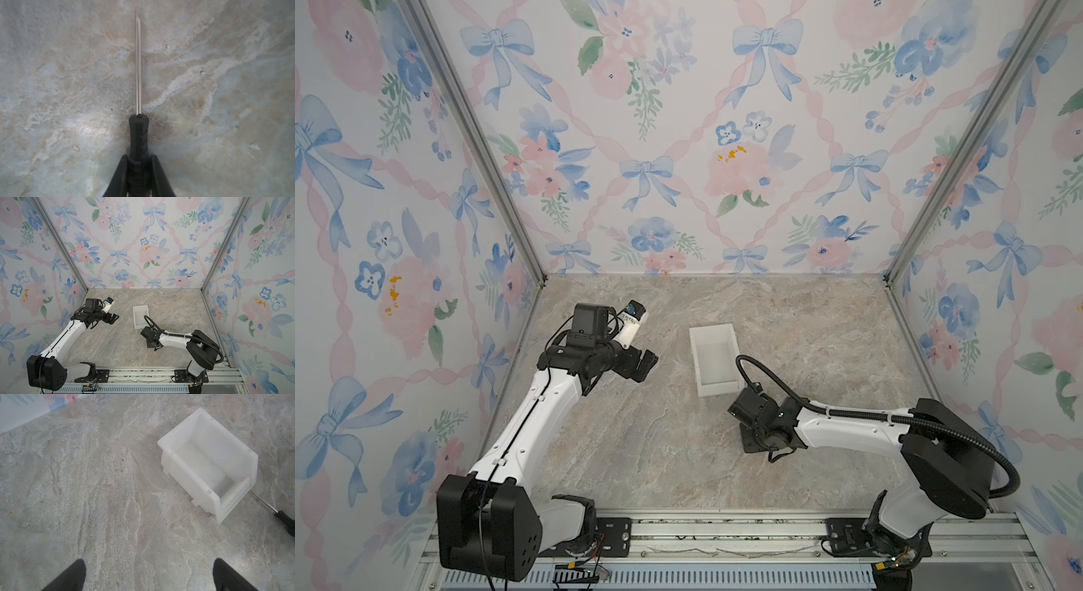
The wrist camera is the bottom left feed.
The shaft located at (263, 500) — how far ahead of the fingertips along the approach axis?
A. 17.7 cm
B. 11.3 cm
A.
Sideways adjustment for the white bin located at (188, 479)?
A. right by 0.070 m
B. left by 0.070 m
A.
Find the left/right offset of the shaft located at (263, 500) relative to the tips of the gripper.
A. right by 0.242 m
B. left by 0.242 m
A.
